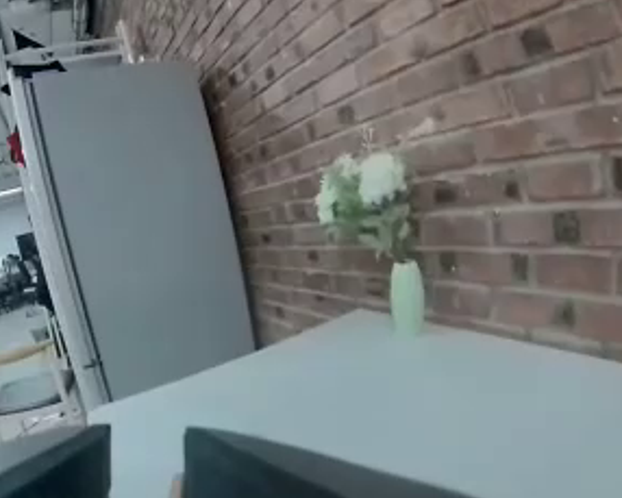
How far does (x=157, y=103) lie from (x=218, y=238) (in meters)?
0.431

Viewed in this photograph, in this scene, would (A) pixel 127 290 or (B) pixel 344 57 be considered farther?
(A) pixel 127 290

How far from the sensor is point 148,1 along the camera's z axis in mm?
1103

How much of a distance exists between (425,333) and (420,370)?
123 millimetres

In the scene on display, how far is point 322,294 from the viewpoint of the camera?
865 millimetres

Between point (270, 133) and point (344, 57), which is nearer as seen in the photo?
point (344, 57)

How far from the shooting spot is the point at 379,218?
0.579 meters

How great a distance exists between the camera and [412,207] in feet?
2.096

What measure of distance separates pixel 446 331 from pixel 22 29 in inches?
101.00

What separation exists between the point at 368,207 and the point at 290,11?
1.574ft

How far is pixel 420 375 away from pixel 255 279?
0.696 meters

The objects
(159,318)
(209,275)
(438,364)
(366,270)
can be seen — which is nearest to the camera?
(438,364)

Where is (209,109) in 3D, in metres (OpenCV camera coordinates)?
(-0.300, -0.470, 1.035)

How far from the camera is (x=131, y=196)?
30.44 inches

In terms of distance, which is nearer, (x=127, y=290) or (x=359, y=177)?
(x=359, y=177)

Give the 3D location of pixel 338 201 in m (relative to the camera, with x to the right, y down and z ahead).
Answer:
(0.047, -0.080, 0.595)

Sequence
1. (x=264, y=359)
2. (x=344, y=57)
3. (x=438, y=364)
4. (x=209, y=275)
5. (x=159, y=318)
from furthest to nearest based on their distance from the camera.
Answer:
(x=209, y=275), (x=159, y=318), (x=344, y=57), (x=264, y=359), (x=438, y=364)

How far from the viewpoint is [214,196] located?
0.940 m

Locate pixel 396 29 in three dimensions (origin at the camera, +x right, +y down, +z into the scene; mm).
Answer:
(171, -359, 553)

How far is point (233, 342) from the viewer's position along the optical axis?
0.987 meters

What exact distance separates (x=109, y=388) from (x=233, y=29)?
1063mm

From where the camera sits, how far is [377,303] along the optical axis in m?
0.744

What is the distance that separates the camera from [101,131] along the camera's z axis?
717mm
